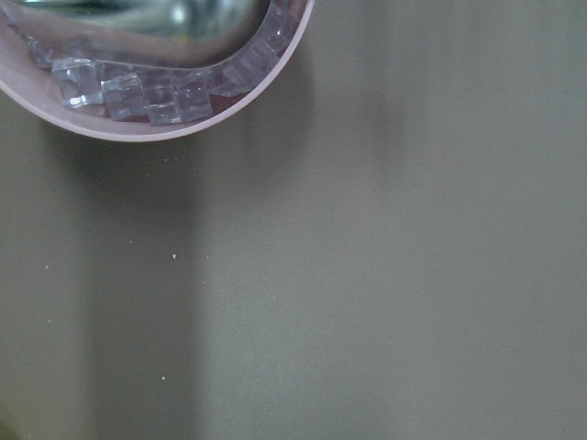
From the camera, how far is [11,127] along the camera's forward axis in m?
0.32

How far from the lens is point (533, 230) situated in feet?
1.09

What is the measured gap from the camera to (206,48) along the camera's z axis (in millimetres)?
230

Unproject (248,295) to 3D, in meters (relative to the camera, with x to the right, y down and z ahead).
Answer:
(-0.037, 0.061, 0.334)

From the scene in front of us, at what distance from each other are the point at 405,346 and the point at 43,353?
28.8cm

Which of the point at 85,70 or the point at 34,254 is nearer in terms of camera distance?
the point at 85,70

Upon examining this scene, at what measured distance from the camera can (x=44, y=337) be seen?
33.3cm

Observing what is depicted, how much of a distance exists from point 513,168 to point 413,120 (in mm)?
87

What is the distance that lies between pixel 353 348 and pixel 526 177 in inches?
7.50

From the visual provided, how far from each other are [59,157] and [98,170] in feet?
0.10

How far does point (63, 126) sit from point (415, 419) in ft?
1.09

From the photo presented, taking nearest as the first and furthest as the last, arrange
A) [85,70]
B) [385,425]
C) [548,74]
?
1. [85,70]
2. [548,74]
3. [385,425]

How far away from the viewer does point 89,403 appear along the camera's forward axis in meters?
0.34

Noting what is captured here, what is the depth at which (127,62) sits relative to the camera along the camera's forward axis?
0.820 feet

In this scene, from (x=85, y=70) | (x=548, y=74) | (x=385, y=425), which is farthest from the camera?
(x=385, y=425)

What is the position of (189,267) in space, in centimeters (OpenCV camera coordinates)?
(-8.2, 3.8, 33.1)

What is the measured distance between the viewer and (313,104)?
32.1 cm

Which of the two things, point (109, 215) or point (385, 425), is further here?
point (385, 425)

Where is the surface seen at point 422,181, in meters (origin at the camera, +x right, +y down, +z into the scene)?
(0.099, -0.028, 0.328)

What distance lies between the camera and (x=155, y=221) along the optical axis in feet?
1.07

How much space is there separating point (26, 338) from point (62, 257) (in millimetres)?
73

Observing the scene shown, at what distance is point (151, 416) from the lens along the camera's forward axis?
34.2 centimetres
